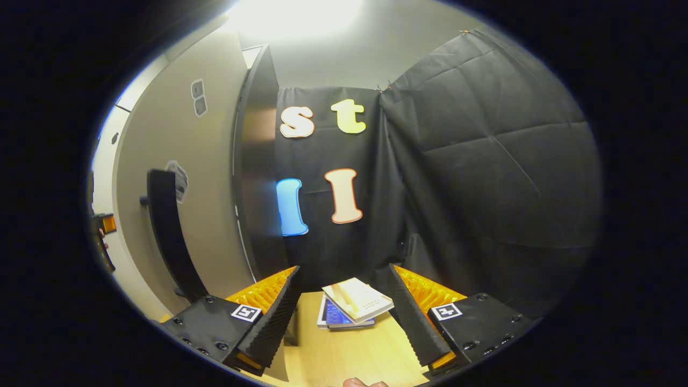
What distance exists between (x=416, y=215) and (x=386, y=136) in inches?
20.56

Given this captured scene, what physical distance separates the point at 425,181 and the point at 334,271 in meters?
0.66

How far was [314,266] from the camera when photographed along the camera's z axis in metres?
0.77

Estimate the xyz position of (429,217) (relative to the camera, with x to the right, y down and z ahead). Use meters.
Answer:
(0.375, 0.102, 0.684)

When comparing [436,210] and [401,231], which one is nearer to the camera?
[436,210]

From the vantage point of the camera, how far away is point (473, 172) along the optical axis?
17.53 inches

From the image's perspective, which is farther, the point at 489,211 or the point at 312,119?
the point at 312,119

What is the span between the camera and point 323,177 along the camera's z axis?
2.689ft

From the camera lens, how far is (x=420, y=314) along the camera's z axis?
64 millimetres

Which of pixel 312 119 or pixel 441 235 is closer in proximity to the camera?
pixel 441 235

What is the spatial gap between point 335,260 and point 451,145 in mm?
780

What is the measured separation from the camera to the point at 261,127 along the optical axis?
0.39m

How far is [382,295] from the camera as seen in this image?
511mm

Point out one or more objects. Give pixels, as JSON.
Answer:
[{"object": "dark handle", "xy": [167, 234]}]

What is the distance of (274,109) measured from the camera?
532 millimetres

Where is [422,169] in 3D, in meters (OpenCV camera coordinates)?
(0.345, -0.139, 0.691)

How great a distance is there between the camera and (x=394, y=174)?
86.8cm

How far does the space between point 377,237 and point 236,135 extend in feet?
2.69
